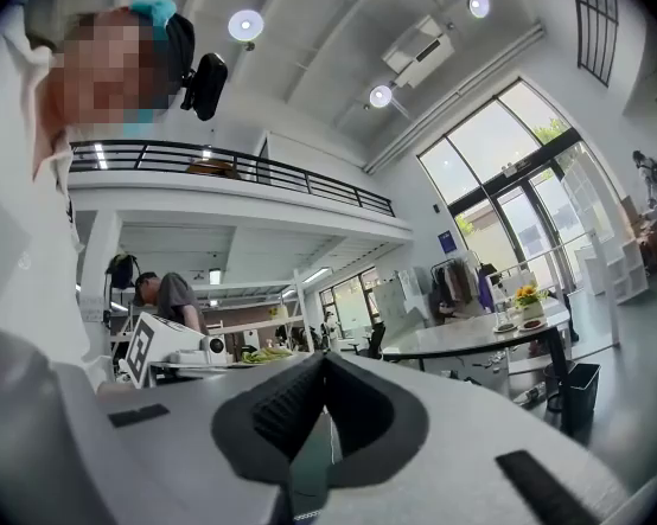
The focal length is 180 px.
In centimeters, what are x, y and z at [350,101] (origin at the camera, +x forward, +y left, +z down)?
(376.0, -60.0, -425.0)

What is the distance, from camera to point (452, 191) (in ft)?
12.110

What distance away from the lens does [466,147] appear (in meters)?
3.298

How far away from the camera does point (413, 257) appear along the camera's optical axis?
434.2cm

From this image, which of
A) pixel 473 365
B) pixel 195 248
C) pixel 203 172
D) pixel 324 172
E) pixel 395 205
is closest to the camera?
pixel 473 365

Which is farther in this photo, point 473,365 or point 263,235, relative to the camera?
point 263,235

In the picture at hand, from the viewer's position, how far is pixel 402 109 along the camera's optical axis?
3.499 metres

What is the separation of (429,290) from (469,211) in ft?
6.817

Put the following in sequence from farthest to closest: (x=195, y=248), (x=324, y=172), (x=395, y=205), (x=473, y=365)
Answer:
(x=395, y=205)
(x=324, y=172)
(x=195, y=248)
(x=473, y=365)

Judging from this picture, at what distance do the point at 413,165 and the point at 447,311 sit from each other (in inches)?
149.48

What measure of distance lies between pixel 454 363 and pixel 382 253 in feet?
11.516

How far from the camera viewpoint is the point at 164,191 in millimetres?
1413

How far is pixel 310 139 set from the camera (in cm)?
392.3

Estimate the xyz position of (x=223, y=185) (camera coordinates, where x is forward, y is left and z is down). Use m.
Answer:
(1.793, 1.208, -0.896)

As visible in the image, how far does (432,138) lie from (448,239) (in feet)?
8.999

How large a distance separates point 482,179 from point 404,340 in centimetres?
418.4

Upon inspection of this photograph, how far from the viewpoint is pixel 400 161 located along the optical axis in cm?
458.1

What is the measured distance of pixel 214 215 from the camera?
1.728 m

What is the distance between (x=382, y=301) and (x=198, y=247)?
4.416m

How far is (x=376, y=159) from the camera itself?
4594 millimetres

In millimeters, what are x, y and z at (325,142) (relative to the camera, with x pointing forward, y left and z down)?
(4189, 65, -3146)

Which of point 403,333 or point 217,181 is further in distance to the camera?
point 403,333

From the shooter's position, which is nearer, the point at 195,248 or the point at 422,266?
the point at 195,248
